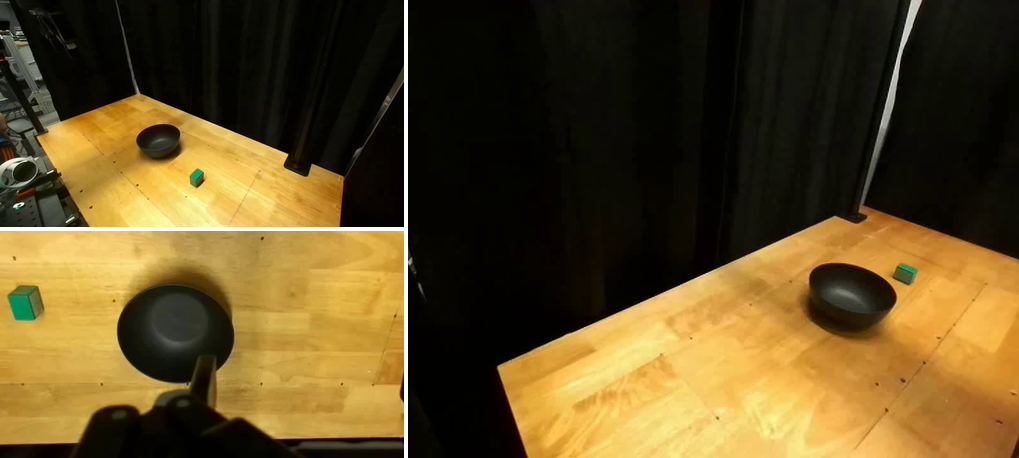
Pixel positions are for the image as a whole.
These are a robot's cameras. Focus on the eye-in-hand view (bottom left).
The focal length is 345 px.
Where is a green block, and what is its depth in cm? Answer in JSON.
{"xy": [24, 303], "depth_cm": 46.0}
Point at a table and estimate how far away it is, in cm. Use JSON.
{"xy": [304, 304], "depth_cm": 52.1}
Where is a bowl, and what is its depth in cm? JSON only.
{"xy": [171, 331], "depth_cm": 51.7}
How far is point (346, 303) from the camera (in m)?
0.525
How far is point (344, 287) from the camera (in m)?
0.511
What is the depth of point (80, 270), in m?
0.469
